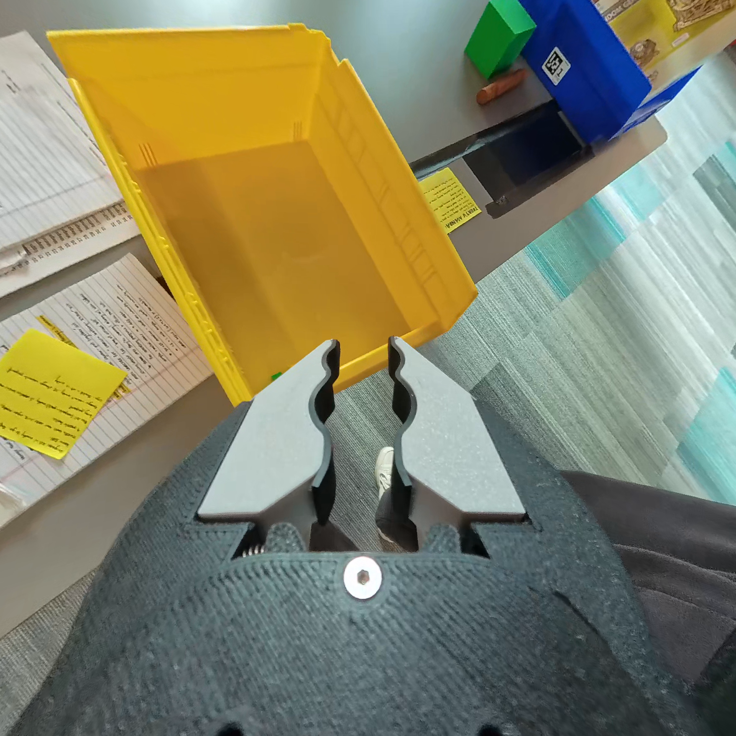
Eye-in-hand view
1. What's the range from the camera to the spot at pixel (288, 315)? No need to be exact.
31 cm
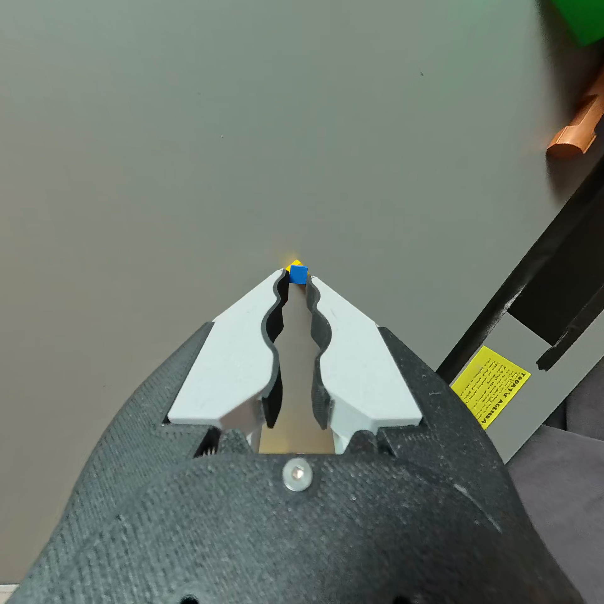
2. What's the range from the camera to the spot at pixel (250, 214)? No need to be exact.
15 cm
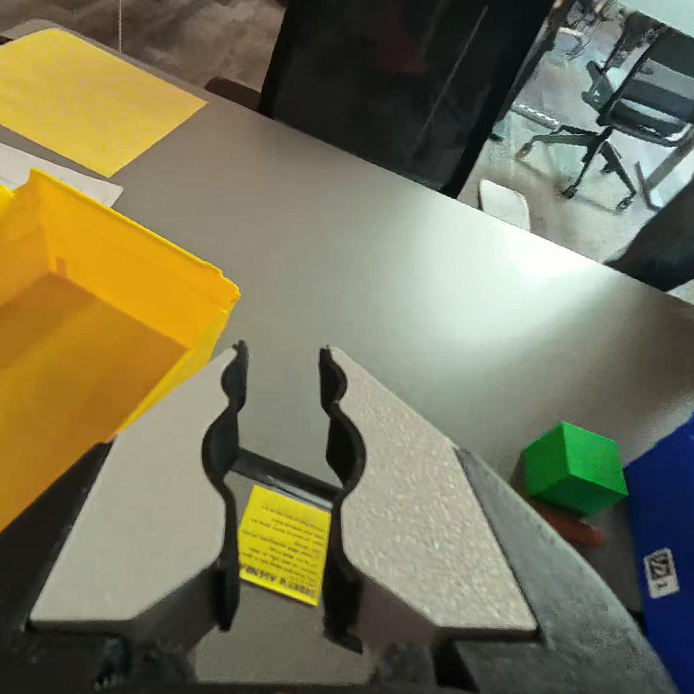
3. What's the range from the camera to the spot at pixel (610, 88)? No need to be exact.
268 cm
